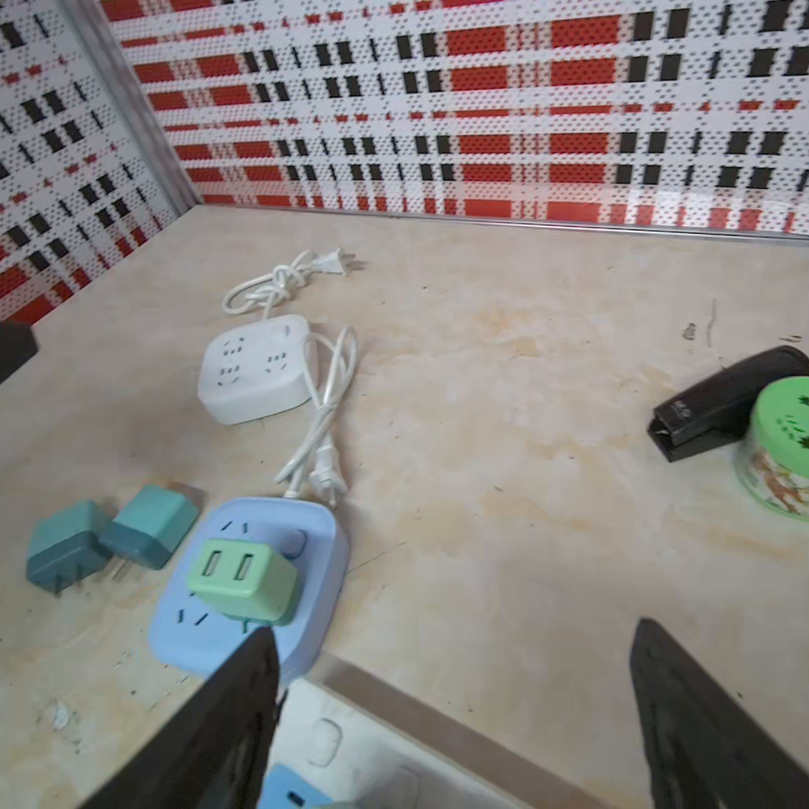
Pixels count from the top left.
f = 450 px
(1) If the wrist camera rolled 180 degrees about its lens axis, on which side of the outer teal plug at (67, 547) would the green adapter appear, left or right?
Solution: left
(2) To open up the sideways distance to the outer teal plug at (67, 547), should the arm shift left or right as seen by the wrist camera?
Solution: right
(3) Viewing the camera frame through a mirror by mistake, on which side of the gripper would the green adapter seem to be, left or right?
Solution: right
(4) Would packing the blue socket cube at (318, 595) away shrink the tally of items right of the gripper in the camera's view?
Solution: no
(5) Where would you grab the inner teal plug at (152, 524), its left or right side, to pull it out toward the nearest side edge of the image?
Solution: left
